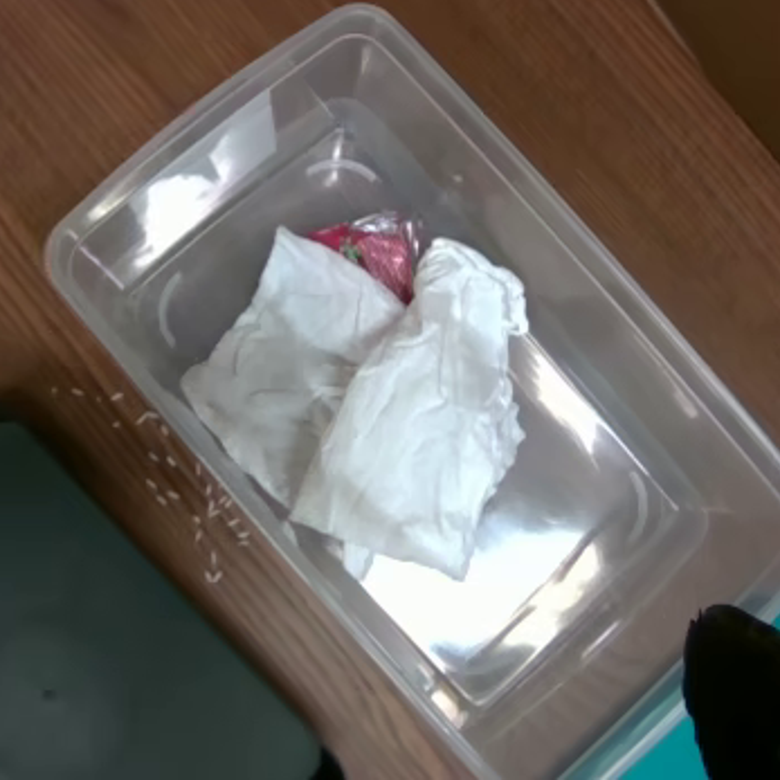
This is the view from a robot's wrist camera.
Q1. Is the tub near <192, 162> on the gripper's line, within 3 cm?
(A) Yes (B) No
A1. (B) No

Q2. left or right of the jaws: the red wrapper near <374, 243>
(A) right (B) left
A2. (A) right

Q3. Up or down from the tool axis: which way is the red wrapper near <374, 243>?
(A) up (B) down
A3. (B) down

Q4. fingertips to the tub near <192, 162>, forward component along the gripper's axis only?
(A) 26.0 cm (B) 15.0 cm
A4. (A) 26.0 cm

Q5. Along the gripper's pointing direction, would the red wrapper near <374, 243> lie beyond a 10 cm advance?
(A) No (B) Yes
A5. (B) Yes

